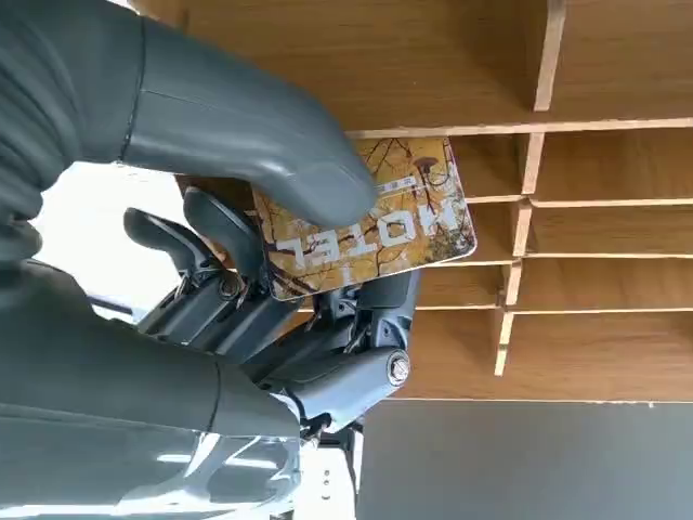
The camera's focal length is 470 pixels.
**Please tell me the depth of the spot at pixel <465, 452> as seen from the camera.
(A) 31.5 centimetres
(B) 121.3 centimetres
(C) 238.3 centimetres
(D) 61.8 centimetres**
A

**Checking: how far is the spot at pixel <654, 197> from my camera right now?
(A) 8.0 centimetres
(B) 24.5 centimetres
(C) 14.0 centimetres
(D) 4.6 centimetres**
C

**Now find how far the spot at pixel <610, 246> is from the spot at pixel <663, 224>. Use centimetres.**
2.0 centimetres.

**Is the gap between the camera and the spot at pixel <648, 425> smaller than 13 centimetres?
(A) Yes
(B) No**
B

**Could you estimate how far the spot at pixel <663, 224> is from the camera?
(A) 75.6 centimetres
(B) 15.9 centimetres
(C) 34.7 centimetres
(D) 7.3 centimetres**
B

